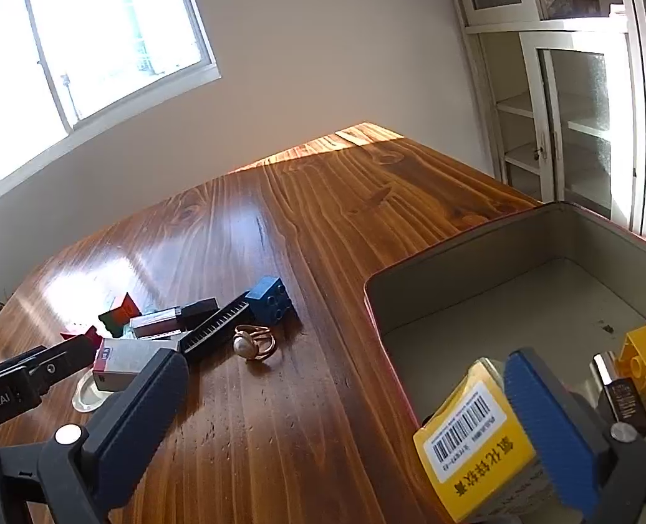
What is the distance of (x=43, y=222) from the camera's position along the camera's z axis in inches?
51.11

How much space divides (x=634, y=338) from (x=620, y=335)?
0.044 metres

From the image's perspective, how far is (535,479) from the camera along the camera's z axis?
0.343 feet

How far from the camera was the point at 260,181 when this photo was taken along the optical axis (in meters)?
0.728

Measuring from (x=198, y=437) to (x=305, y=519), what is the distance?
0.359 ft

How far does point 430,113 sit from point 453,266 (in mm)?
1345

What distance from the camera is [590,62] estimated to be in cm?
77.8

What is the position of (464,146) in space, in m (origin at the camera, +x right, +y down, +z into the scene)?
(0.603, -0.495, 1.511)

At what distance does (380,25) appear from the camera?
48.17 inches

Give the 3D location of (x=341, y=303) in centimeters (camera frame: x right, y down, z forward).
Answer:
(1.6, 3.6, 33.6)

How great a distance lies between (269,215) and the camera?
56.0 cm

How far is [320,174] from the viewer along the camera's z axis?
0.643 meters

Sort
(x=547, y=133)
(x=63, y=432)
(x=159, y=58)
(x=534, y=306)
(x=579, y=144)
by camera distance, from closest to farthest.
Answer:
(x=63, y=432) → (x=534, y=306) → (x=579, y=144) → (x=547, y=133) → (x=159, y=58)

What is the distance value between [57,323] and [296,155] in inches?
22.89

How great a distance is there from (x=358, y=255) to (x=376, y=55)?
1.179m

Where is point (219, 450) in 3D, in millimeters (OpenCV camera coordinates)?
(-73, 132, 238)

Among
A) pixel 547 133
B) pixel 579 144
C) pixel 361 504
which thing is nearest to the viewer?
pixel 361 504

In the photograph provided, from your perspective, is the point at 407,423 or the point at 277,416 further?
the point at 277,416

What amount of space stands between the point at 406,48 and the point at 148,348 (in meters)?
1.401

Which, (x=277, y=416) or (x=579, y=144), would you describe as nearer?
(x=277, y=416)

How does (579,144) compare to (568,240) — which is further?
(579,144)

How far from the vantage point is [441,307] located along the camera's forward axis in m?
0.280

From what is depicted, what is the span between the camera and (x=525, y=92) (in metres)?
1.392
